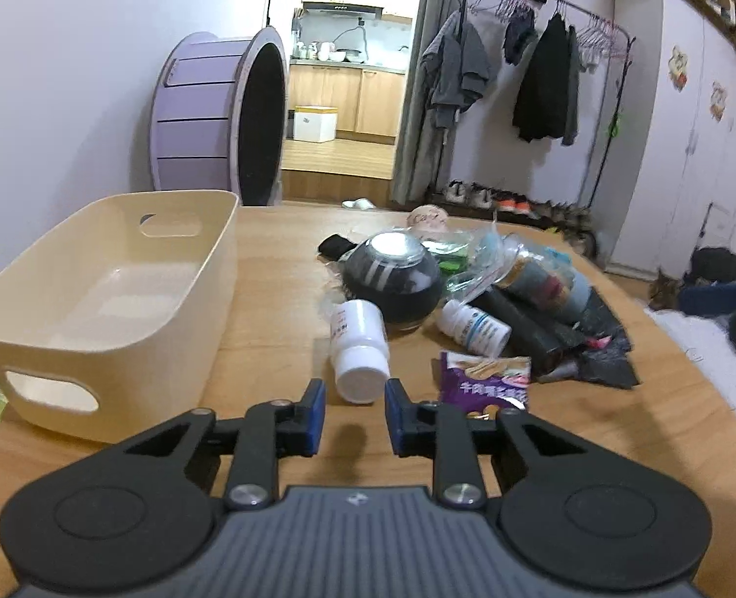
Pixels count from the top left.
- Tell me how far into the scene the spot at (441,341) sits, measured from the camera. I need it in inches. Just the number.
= 10
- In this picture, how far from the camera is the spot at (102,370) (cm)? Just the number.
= 11
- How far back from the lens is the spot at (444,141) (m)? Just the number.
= 1.72
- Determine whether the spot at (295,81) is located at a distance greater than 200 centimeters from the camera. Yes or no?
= Yes
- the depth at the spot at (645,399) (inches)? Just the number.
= 8
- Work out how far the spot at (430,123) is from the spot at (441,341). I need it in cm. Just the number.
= 173
